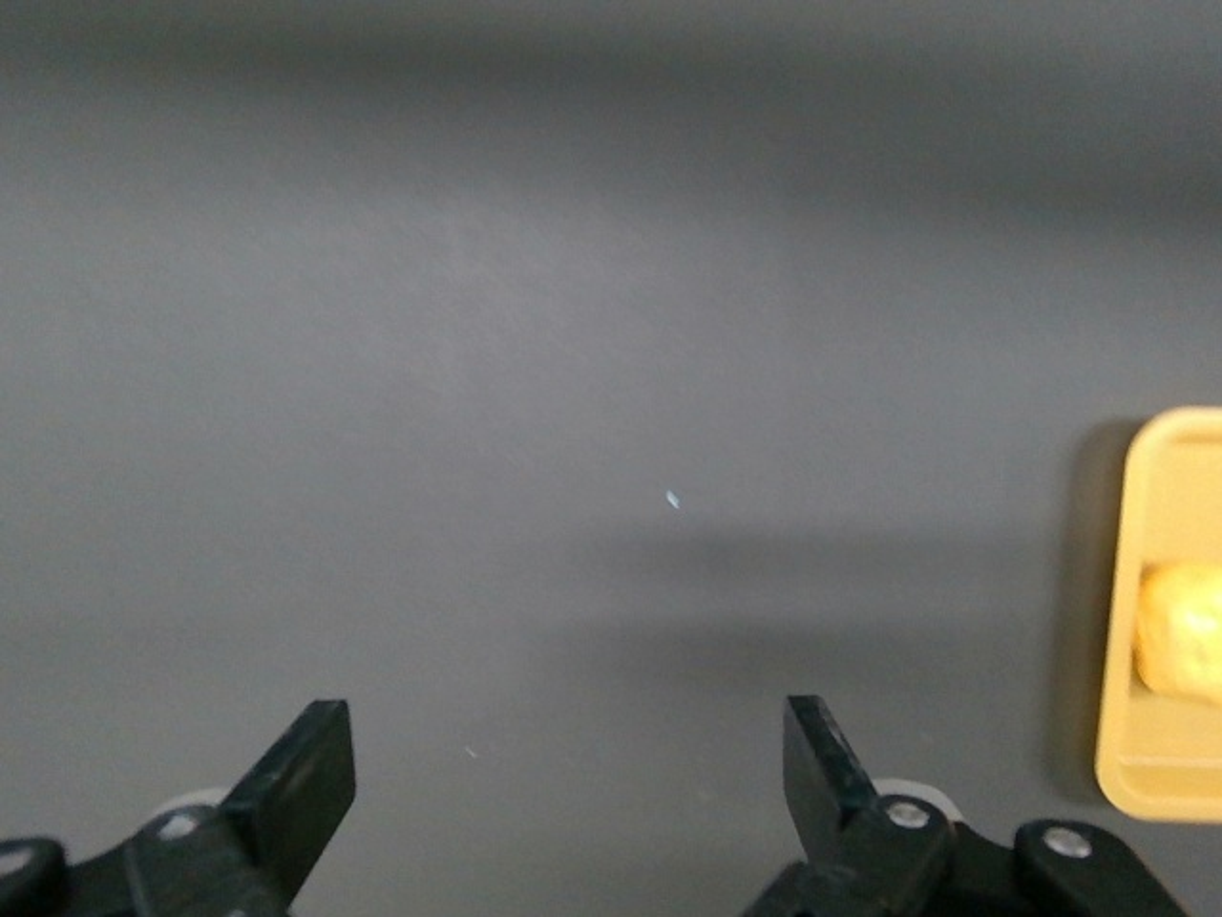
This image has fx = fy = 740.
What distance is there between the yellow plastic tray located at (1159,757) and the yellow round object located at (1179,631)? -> 11.6cm
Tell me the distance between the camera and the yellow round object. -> 43.6cm
